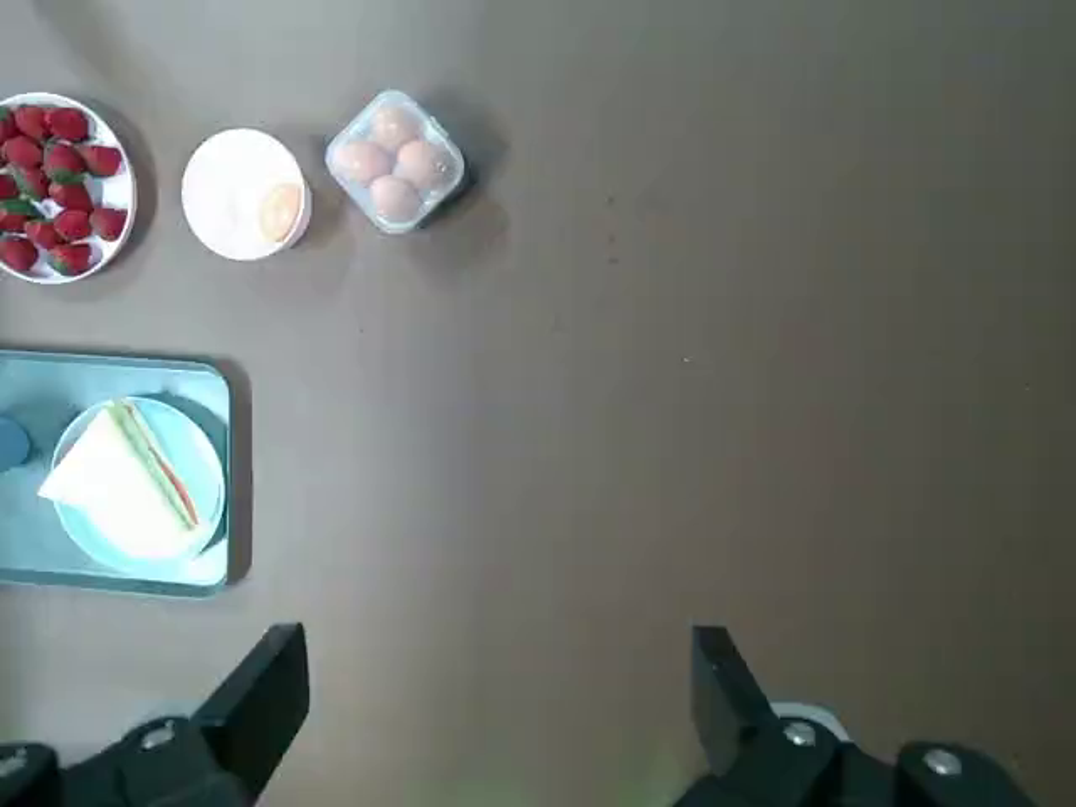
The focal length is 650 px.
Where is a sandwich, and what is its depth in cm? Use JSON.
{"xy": [118, 478], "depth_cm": 61.6}
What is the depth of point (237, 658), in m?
0.70
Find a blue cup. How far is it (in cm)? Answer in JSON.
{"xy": [12, 436], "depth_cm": 66.1}
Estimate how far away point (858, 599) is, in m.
0.64
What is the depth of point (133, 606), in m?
0.70
